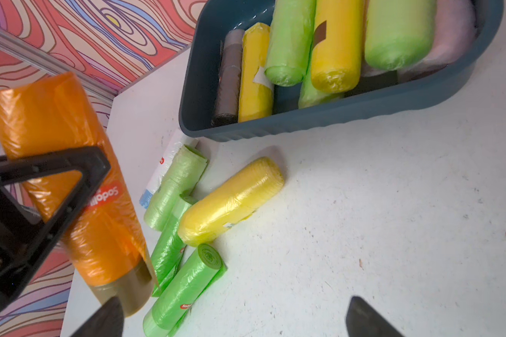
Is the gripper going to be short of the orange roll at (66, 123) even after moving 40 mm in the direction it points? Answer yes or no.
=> yes
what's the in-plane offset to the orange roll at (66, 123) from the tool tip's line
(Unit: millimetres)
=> 92 mm left and 45 mm up.
